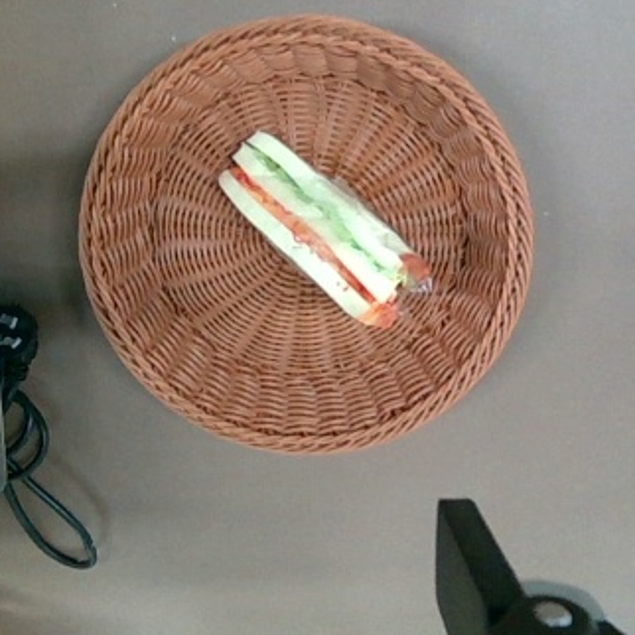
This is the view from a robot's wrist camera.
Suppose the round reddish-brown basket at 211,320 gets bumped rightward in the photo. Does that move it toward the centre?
yes

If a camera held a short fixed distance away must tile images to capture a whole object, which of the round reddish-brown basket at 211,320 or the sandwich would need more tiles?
the round reddish-brown basket

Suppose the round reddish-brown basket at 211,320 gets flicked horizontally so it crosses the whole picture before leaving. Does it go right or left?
right

